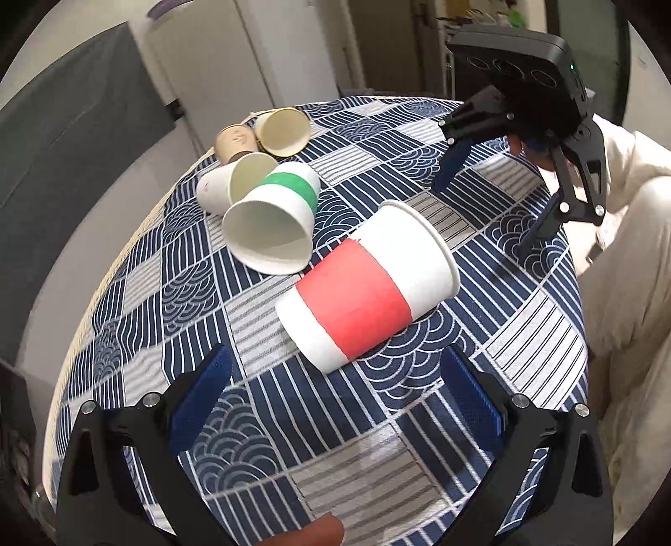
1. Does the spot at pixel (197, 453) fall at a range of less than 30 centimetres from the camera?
Yep.
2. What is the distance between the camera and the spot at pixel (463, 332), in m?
0.156 metres.
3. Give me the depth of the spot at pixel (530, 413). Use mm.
55 millimetres.
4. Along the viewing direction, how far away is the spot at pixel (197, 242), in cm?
27.5 centimetres.
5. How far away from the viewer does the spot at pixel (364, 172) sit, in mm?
282 millimetres.
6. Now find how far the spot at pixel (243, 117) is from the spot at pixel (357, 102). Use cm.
58.5 centimetres.
